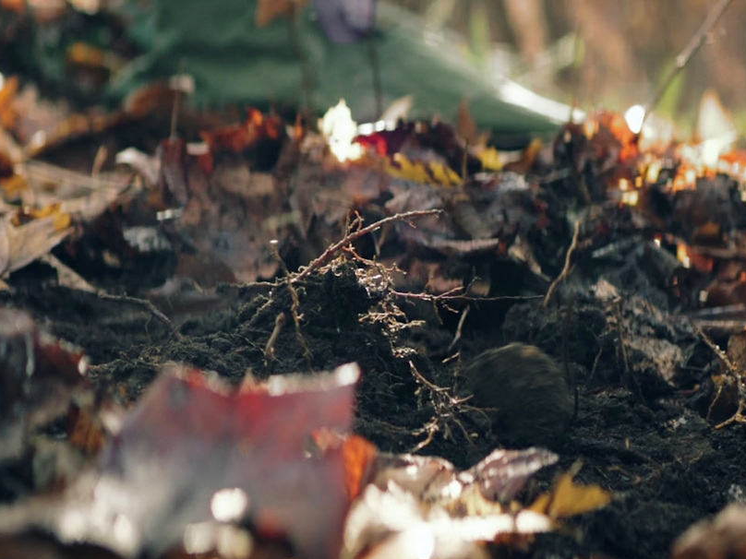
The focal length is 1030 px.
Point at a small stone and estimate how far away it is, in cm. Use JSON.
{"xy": [522, 394], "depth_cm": 56.6}
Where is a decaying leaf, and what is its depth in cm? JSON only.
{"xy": [222, 465], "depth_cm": 37.2}
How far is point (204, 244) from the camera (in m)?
0.705
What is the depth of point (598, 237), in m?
0.735
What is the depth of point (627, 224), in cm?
75.4
